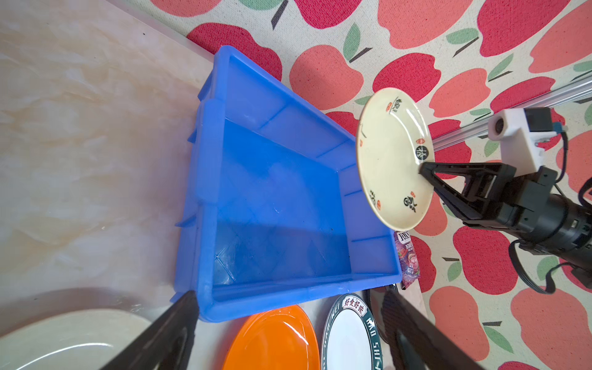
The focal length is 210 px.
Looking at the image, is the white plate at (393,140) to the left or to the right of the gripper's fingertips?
right
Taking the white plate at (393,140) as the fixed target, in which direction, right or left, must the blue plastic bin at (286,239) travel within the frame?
right
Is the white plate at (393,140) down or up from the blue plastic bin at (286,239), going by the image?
up
